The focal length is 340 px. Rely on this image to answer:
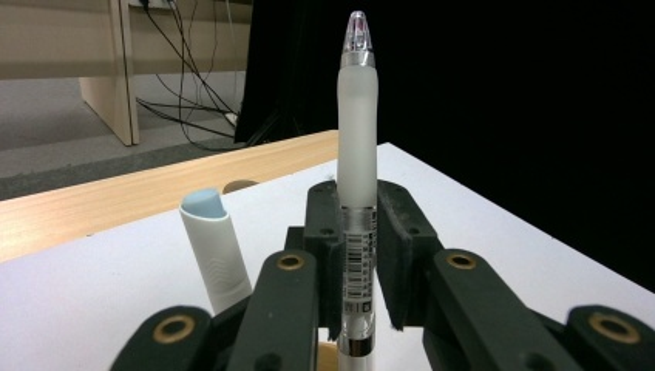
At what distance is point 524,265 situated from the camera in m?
0.342

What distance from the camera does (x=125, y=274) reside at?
0.233m

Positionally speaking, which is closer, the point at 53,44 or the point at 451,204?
the point at 451,204

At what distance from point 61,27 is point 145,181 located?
1302 mm

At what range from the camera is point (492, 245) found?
0.359 meters

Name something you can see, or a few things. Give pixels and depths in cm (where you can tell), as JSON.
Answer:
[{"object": "pale blue cap", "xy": [204, 204], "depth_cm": 9.3}, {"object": "frosted white pen", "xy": [357, 153]}]

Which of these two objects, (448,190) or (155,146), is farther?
(155,146)

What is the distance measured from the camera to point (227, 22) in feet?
5.374

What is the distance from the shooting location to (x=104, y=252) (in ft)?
0.796

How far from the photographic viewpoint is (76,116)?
172.7cm

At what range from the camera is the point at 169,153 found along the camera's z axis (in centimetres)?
163.1

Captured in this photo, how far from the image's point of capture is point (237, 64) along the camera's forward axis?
1.790 meters

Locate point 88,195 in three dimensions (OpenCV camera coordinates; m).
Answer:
(-0.225, 0.009, 0.314)

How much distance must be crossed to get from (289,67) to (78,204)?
1073 millimetres

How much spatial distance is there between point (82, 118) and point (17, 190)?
657mm

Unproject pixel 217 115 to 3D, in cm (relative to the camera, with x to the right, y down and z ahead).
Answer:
(-67.9, -43.5, 205.7)

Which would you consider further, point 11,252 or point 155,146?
point 155,146

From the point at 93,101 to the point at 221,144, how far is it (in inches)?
27.51
